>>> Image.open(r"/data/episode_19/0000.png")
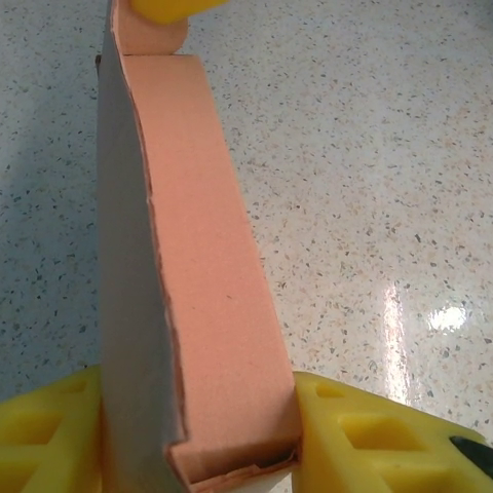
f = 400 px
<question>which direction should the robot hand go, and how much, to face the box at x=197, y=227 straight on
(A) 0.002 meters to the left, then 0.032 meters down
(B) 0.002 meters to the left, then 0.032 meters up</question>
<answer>(B)</answer>
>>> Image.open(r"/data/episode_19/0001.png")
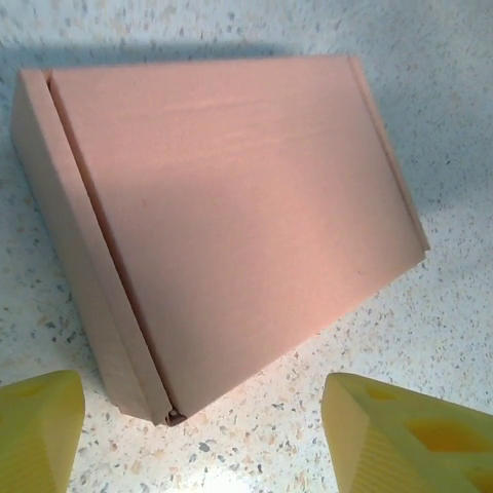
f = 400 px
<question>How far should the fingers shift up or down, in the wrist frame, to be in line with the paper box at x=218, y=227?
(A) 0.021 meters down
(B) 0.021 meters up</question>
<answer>(B)</answer>
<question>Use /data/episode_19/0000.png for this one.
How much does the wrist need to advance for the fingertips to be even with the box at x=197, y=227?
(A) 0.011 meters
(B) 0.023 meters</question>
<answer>(B)</answer>
